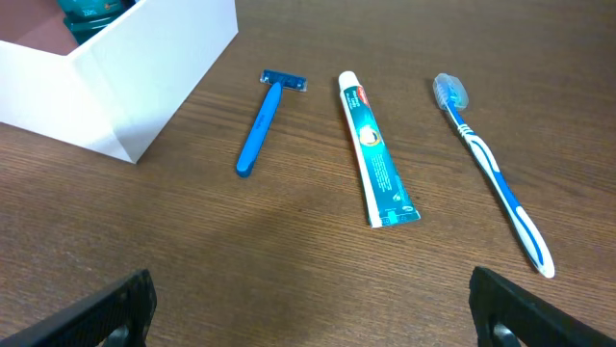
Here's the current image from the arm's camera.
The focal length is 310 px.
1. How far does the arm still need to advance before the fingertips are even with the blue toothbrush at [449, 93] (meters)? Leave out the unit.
0.219
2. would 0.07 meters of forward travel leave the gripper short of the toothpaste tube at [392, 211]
Yes.
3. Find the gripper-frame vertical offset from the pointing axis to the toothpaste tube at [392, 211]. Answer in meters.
0.043 down
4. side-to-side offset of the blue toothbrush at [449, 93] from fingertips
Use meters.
0.131 right
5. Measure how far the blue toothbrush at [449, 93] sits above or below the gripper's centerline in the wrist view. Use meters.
0.019 up
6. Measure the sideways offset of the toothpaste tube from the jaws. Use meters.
0.059 right
